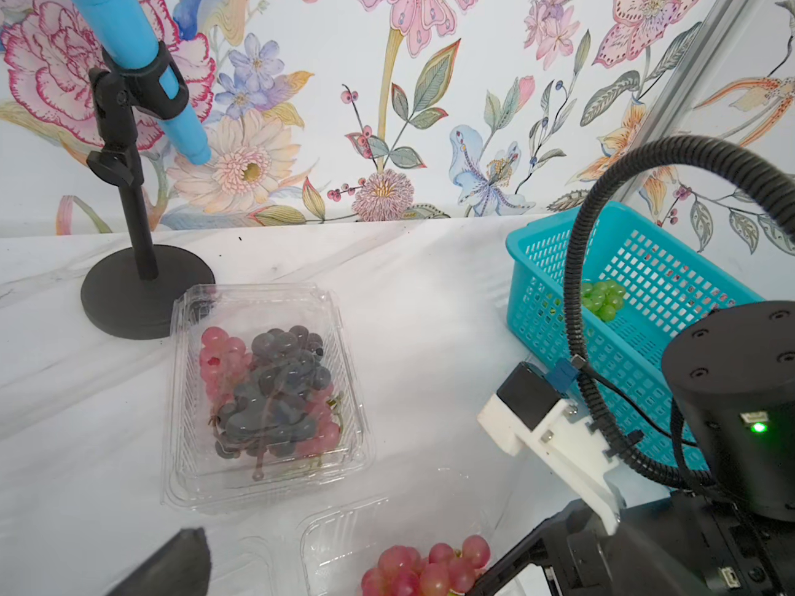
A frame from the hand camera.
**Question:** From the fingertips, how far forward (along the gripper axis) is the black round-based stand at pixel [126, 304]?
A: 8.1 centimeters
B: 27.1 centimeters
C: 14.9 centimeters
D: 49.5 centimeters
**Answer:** B

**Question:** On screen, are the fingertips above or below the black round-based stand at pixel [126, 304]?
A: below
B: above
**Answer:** A

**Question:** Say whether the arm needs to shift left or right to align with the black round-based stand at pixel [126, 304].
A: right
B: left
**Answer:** B

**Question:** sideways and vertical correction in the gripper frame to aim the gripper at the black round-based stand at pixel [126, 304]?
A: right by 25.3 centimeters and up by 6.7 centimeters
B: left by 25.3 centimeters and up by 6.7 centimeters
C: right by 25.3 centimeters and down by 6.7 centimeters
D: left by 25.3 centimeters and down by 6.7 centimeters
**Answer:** D

